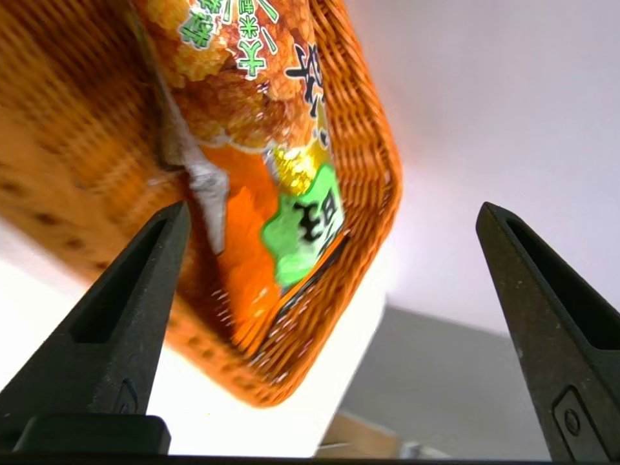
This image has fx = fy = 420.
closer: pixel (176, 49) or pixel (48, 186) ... Pixel (48, 186)
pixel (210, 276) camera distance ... 0.250 m
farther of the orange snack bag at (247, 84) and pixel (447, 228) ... Pixel (447, 228)
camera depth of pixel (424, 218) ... 0.363 m
